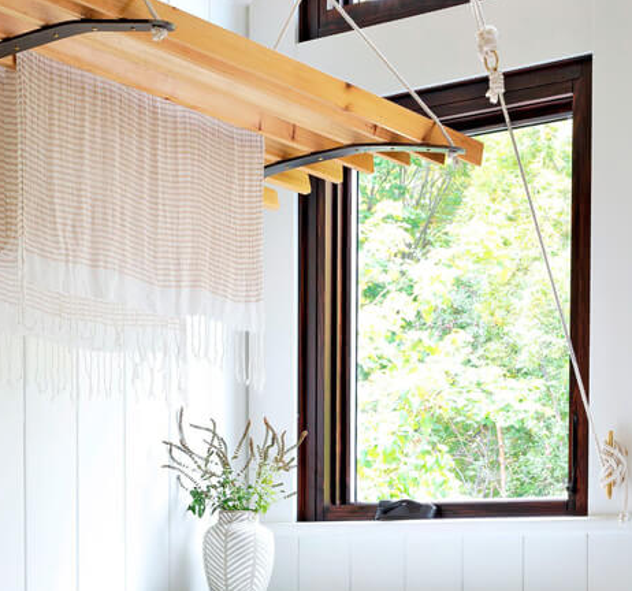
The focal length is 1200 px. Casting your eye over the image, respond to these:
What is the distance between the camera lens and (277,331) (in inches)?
128

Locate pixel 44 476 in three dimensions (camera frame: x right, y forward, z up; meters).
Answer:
(-0.60, 2.62, -0.40)

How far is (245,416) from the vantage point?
10.7ft

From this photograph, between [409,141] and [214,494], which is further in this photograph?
[214,494]

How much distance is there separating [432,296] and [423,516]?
1.83 feet

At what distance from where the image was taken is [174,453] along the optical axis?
119 inches

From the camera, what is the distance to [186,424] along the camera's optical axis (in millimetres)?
3056

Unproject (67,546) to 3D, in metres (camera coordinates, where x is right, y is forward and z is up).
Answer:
(-0.56, 2.66, -0.56)

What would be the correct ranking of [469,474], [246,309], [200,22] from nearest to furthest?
[200,22] < [246,309] < [469,474]

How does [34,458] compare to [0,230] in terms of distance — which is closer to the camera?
[0,230]

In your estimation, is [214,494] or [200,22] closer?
[200,22]

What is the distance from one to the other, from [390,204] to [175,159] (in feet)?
3.29

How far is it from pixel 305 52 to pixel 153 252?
1.23 m

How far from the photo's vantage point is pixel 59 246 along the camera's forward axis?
2020 mm

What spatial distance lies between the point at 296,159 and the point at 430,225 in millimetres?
580

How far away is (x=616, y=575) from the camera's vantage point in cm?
260

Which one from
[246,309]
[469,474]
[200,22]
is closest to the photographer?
[200,22]

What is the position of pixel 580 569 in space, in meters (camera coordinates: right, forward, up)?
(0.58, 2.65, -0.60)

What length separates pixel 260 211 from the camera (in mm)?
2492

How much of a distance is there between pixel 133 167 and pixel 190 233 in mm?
186

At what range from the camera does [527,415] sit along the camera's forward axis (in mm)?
2916

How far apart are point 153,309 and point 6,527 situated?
2.10 feet

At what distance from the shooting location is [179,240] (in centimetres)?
230
